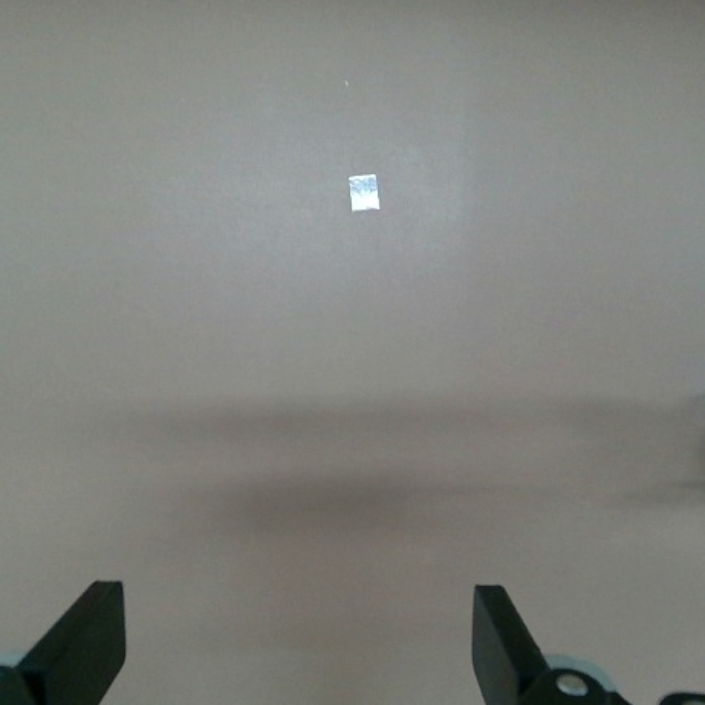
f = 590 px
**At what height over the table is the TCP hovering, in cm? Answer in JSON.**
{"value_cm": 38.4}

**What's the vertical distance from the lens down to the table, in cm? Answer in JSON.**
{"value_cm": 53.6}

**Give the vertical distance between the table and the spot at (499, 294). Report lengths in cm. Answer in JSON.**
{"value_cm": 0.0}

